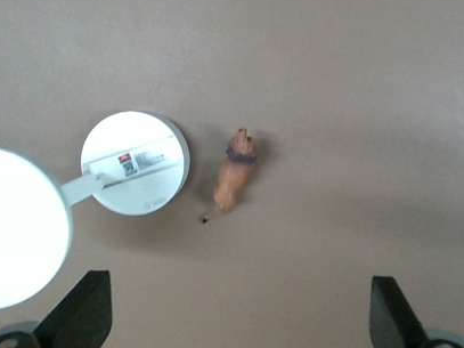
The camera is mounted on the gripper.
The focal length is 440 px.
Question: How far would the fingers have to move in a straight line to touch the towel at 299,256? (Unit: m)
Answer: not in the image

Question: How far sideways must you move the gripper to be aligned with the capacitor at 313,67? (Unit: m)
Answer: no capacitor in view

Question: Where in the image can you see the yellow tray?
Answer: yellow tray not found

